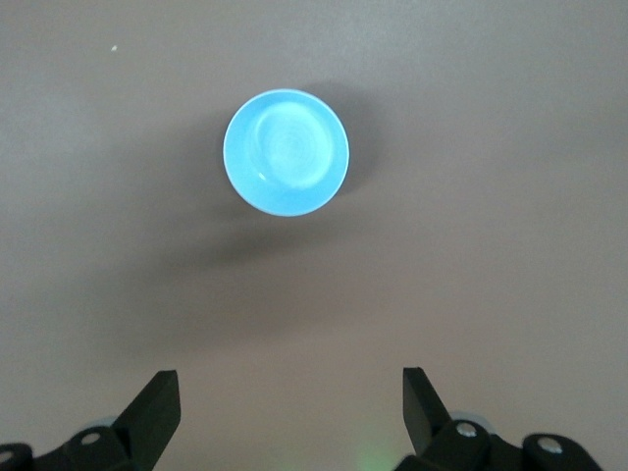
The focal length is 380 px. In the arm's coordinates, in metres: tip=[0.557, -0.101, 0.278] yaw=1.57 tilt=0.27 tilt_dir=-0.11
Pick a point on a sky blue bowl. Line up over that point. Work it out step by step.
Sky blue bowl: pixel (287, 144)
Where the gripper would land: (309, 207)
Gap right in the picture ≈ -0.025 m
Gap up in the picture ≈ 0.056 m
Picture right, in the arm's axes = (cos(yaw), sin(yaw)) = (cos(1.57), sin(1.57)) = (0.001, 1.000)
Picture up, in the arm's axes = (-sin(yaw), cos(yaw)) = (-1.000, 0.001)
Move = gap right × picture right + gap up × picture up = -0.025 × (0.001, 1.000) + 0.056 × (-1.000, 0.001) = (-0.056, -0.025) m
New position = tip + move = (0.557, -0.101) + (-0.056, -0.025) = (0.501, -0.126) m
Distance to move = √((-0.056)² + (-0.025)²) = 0.061 m
Lined up to begin with (within 0.02 m)? 0.061 ≥ 0.02, so no
